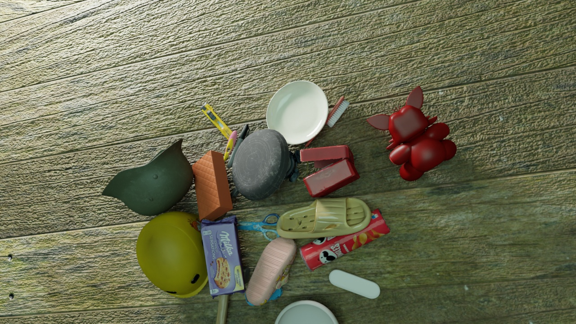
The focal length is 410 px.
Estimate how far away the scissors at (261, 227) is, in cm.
116.1
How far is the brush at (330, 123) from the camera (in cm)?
112.7
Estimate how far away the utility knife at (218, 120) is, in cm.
121.4
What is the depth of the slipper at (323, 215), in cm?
106.6
